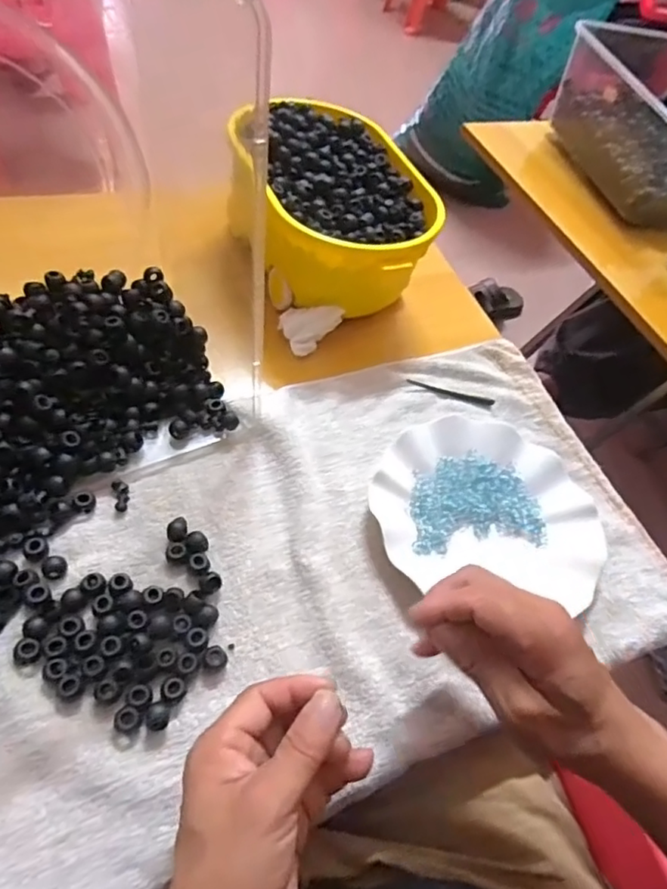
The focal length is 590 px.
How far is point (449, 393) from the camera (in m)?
0.554
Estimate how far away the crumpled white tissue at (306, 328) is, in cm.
54.8
